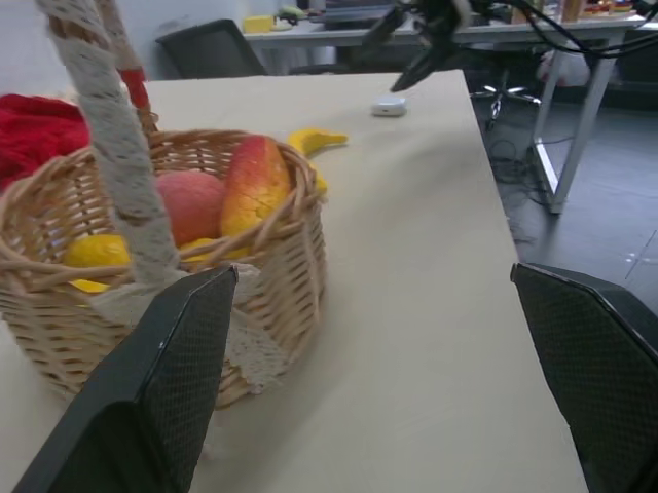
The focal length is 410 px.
Give me the range from the camera to the point at column 523, row 280. In centimeters, please. Format: JSON
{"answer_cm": 9.7}
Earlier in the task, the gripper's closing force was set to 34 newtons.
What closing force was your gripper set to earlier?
It was set to 34 newtons.
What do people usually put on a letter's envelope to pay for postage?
A postage stamp.
How much deeper does the small white case at column 388, row 104 sit in the image than the point at column 77, row 165, in centimeters? Format: JSON
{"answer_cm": 32.6}
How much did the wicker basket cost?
I can't tell from the photo.
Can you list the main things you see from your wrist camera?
I see a wicker basket holding fruit, a banana, a small white object, a pale table, red fabric and another robot gripper in the background.
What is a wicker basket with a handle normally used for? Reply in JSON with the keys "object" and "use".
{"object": "wicker basket", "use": "carrying or storing items"}
